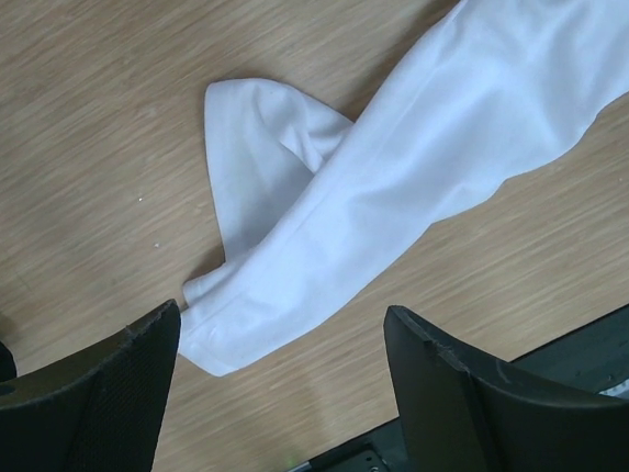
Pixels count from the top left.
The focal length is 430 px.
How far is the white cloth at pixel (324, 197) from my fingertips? 14.9 centimetres from the fingertips.
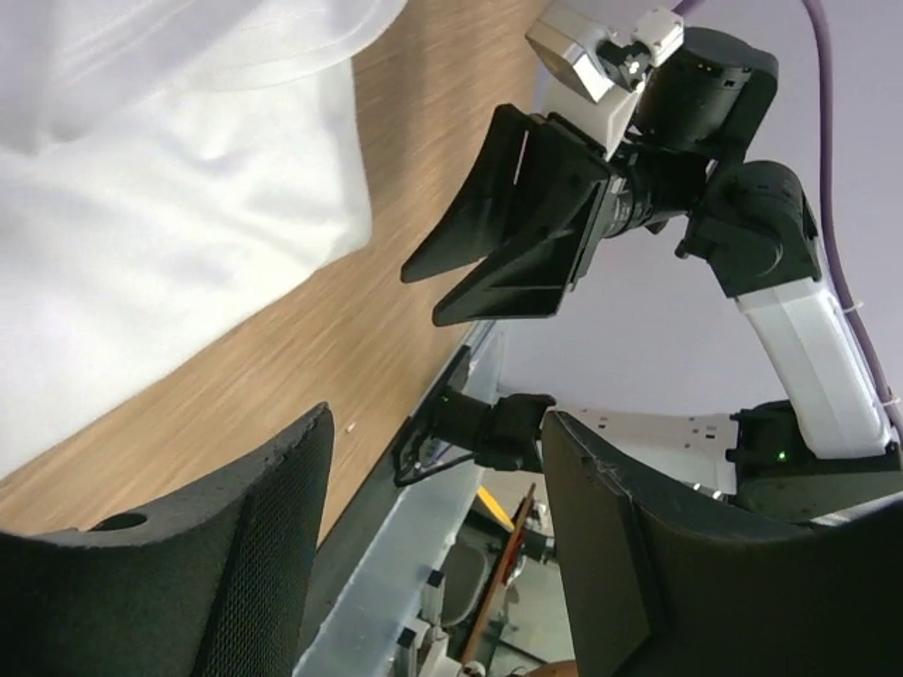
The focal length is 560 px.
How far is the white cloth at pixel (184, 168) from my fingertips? 13.4 centimetres from the fingertips.
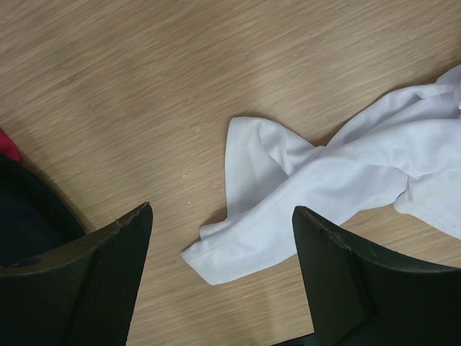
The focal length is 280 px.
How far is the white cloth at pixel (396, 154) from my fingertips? 23.8 centimetres from the fingertips.
